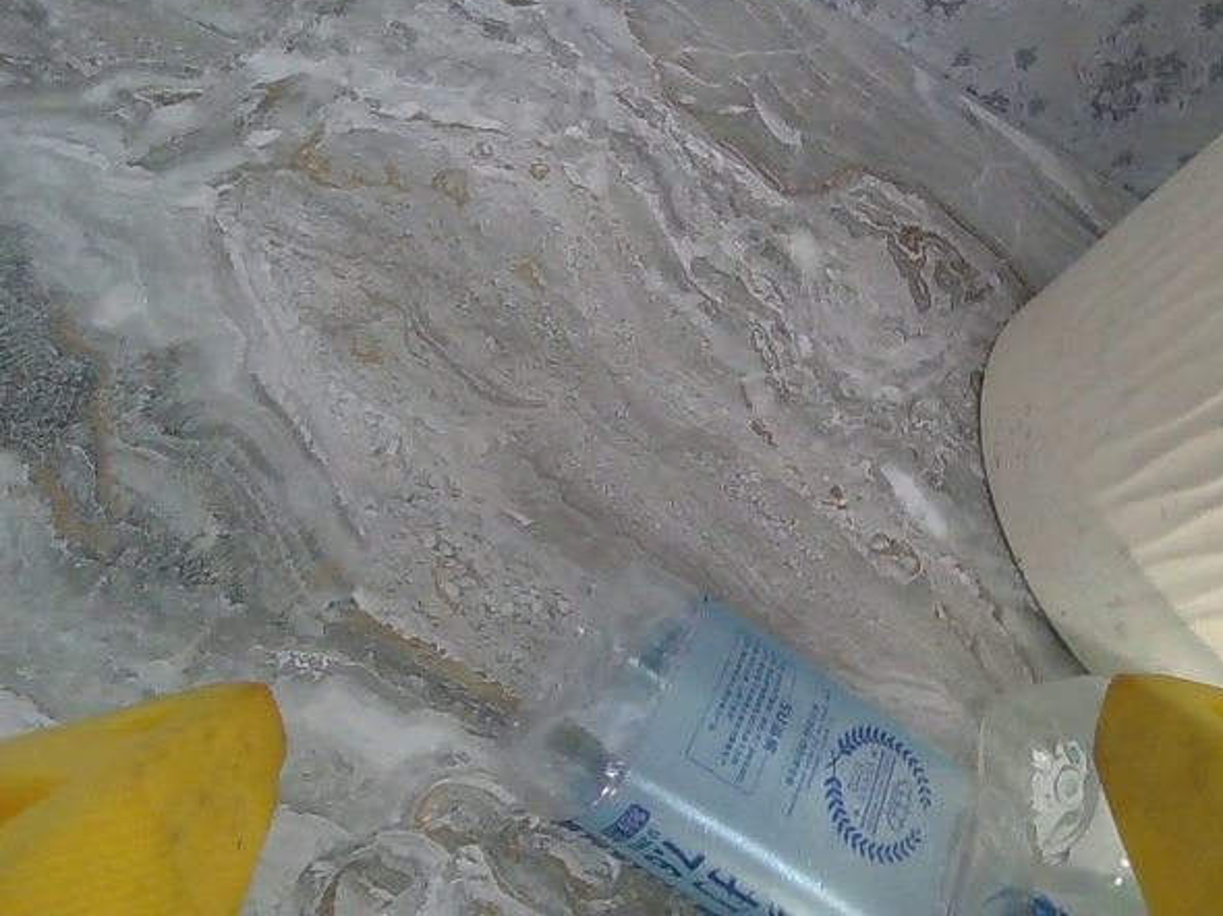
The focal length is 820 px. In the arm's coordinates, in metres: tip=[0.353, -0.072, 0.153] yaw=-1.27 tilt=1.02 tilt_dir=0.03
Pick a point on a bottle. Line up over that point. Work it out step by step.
Bottle: at (685, 740)
Spot straight below the gripper: (468, 808)
Offset right in the picture ≈ 0.034 m
Offset up in the picture ≈ 0.011 m
Picture right, in the arm's axes = (cos(yaw), sin(yaw)) = (cos(-1.27), sin(-1.27)) = (0.296, -0.955)
Picture up, in the arm's axes = (-sin(yaw), cos(yaw)) = (0.955, 0.296)
Move = offset right × picture right + offset up × picture up = 0.034 × (0.296, -0.955) + 0.011 × (0.955, 0.296) = (0.021, -0.029) m
Target = tip + move = (0.353, -0.072) + (0.021, -0.029) = (0.374, -0.101) m
Length of the move = √(0.021² + (-0.029)²) = 0.036 m
Lined up to begin with (within 0.02 m)? 0.036 ≥ 0.02, so no
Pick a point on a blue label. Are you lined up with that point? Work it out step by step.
Blue label: at (772, 796)
Spot straight below the gripper: (468, 808)
Offset right in the picture ≈ 0.054 m
Offset up in the picture ≈ 0.001 m
Picture right, in the arm's axes = (cos(yaw), sin(yaw)) = (cos(-1.27), sin(-1.27)) = (0.296, -0.955)
Picture up, in the arm's axes = (-sin(yaw), cos(yaw)) = (0.955, 0.296)
Move = offset right × picture right + offset up × picture up = 0.054 × (0.296, -0.955) + 0.001 × (0.955, 0.296) = (0.017, -0.051) m
Target = tip + move = (0.353, -0.072) + (0.017, -0.051) = (0.370, -0.123) m
Length of the move = √(0.017² + (-0.051)²) = 0.054 m
Lined up (within 0.02 m)? 0.054 ≥ 0.02, so no
